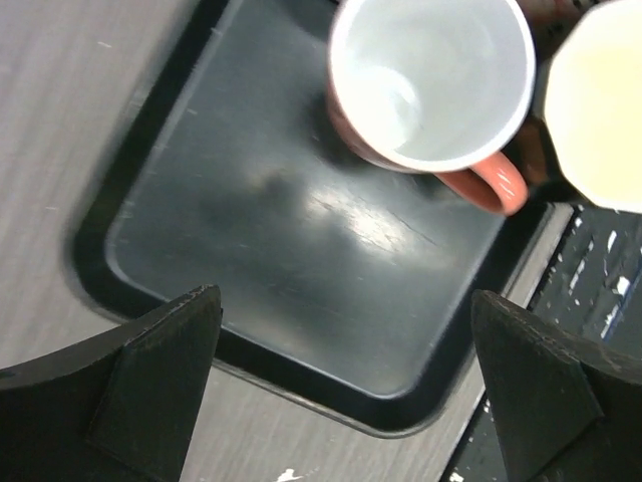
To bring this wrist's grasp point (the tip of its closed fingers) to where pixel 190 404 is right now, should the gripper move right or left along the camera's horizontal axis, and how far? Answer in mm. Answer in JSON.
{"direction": "left", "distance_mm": 45}

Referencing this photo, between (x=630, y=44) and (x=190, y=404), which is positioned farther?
(x=630, y=44)

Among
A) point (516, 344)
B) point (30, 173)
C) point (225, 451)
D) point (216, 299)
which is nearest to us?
point (516, 344)

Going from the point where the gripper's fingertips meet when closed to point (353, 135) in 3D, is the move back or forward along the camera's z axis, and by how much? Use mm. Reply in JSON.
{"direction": "forward", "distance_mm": 26}

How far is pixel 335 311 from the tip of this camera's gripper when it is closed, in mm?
128

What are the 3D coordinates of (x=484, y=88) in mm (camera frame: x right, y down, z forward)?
(73, -68, 189)

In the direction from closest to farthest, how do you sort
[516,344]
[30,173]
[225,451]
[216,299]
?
[516,344]
[216,299]
[30,173]
[225,451]

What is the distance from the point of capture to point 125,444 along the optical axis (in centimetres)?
9.0

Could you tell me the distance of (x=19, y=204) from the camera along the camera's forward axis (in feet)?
0.83

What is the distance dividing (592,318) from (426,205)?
14.6cm

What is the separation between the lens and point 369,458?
0.29 meters

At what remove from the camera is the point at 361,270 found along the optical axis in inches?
10.78

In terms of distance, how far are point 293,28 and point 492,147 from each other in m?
0.15

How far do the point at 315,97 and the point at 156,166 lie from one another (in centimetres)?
10.1

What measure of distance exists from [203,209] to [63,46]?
11.5cm

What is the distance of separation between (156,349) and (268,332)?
17.2 cm

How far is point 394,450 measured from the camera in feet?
0.94

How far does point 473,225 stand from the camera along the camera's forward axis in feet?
0.91

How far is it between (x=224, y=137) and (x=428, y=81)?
12.1cm

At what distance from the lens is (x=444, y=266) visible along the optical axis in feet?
0.91

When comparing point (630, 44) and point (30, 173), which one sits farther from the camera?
point (30, 173)

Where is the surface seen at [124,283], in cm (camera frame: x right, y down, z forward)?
(-11.4, 2.5, 26.0)

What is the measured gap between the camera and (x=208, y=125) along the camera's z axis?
257 millimetres

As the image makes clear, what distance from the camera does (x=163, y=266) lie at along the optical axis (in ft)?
0.86

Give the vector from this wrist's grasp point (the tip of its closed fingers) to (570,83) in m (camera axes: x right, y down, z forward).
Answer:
(0.088, -0.080, 0.011)

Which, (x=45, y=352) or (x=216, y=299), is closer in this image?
(x=216, y=299)

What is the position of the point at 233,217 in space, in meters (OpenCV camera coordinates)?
(-0.052, -0.014, 0.264)
